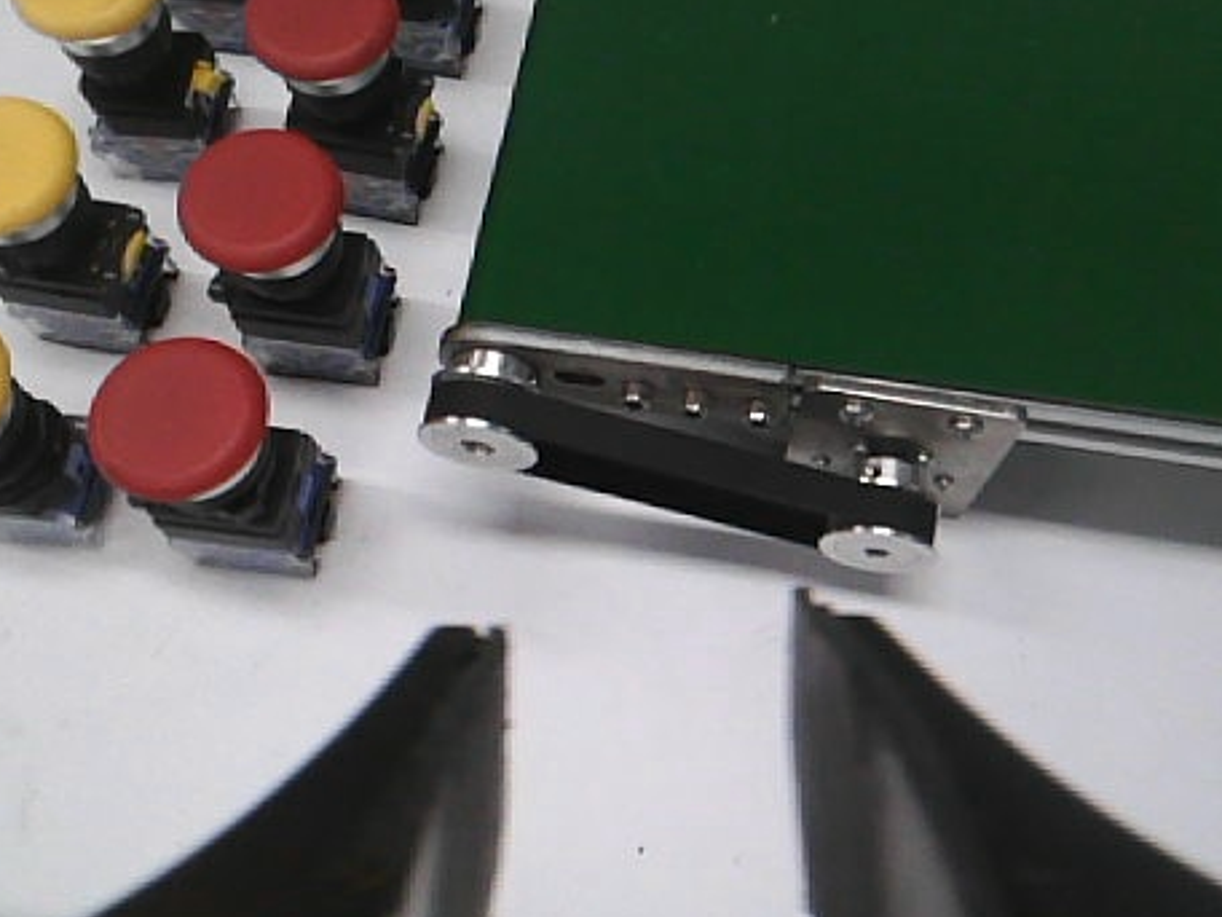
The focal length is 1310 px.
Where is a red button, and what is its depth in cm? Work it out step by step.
Position in the image: (180, 408)
Opposite edges: (89, 419), (266, 419)
Span in the image = 266 - 89 = 177 px
Real span: about 3.8 cm
Distance from the camera = focal length * real span / span in the image = 1310 * 3.8 / 177 = 28.1 cm
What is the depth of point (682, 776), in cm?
32.4
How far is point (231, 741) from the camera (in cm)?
33.0
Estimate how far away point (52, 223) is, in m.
0.320
